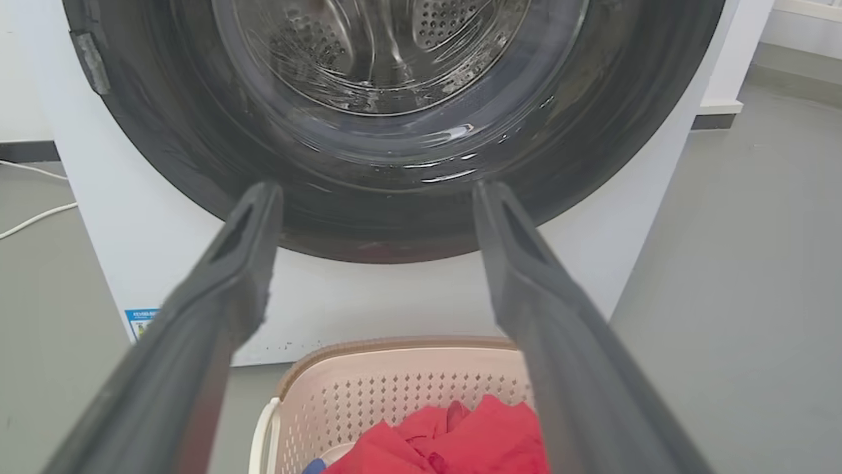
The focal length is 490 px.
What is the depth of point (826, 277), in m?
0.81
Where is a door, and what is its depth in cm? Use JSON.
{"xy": [378, 194], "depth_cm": 45.7}
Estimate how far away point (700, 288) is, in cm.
79.2
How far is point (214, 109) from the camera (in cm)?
40.9
